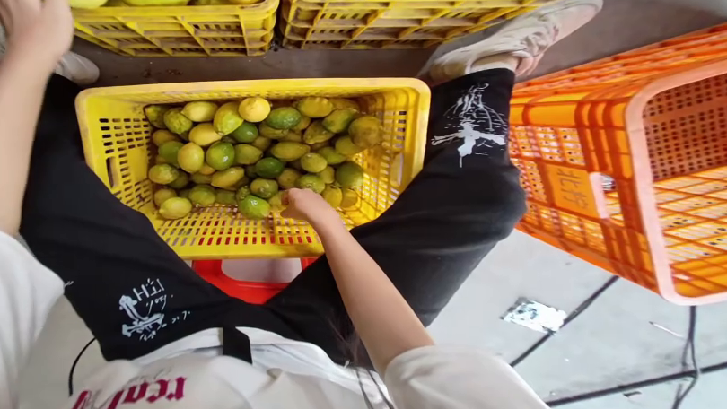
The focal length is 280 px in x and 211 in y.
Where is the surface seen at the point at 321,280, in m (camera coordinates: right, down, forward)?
(-0.062, 0.139, 0.433)

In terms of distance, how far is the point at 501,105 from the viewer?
54.2 centimetres

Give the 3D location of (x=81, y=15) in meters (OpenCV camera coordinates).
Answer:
(-0.331, -0.310, 0.201)

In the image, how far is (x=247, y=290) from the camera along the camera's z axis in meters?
0.497

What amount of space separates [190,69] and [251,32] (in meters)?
0.226

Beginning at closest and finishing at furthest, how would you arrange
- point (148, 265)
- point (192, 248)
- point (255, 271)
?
point (148, 265) < point (192, 248) < point (255, 271)

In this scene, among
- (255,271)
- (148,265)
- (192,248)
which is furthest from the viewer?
(255,271)

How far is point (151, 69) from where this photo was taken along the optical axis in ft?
1.432

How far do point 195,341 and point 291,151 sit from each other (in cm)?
40.8

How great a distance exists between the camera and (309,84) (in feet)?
1.132

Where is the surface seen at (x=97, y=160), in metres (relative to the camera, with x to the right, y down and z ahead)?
(-0.383, -0.076, 0.303)

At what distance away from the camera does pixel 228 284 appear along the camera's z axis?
0.497 m

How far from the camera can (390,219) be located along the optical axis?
0.428 m

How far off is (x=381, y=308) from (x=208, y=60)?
0.636 m

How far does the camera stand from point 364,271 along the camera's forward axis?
36.8cm

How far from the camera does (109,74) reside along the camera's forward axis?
407 mm

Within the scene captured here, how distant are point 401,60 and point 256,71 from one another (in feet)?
1.018

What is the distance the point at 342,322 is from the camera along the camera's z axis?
0.404m

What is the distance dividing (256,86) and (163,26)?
198 millimetres

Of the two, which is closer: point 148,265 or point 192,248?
point 148,265

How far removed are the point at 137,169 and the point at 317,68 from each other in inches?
18.72
